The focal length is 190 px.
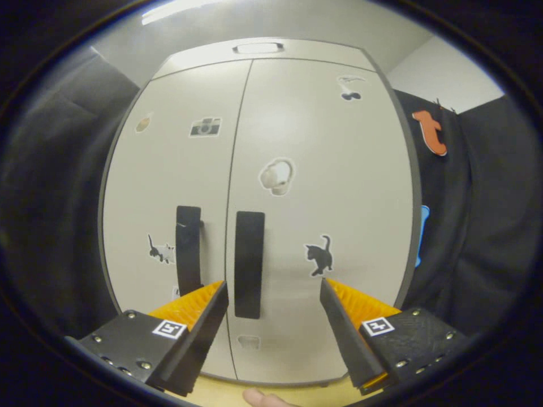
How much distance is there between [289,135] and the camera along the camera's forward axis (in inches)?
8.71

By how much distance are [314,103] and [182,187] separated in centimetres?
23.3

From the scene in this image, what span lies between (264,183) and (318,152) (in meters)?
0.081

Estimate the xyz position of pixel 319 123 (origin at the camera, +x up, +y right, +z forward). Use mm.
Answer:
(125, 65, 220)

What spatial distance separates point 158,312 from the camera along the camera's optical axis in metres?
0.080

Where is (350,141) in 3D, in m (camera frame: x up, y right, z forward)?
(0.097, 0.106, 0.215)

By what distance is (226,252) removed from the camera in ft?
0.715

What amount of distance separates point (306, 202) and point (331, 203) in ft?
0.100

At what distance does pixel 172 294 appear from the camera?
220 millimetres

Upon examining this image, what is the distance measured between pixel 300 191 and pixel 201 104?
22.2 cm

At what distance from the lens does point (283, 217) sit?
8.47 inches

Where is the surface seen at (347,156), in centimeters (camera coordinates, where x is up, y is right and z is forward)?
(7.0, 9.9, 21.4)

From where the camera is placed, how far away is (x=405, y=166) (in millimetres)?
207

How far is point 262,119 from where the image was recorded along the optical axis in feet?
0.739

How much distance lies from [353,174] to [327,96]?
14.7cm

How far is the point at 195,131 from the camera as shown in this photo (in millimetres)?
231

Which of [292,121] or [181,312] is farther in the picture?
[292,121]

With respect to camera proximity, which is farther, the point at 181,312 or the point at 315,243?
the point at 315,243

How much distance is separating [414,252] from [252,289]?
234 mm

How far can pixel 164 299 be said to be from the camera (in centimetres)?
22.0
